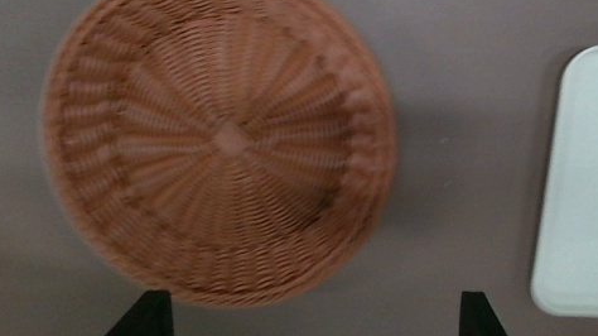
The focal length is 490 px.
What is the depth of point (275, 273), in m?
0.446
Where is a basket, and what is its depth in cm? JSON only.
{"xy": [220, 123], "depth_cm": 44.6}
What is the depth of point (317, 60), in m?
0.430
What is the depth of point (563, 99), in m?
0.450
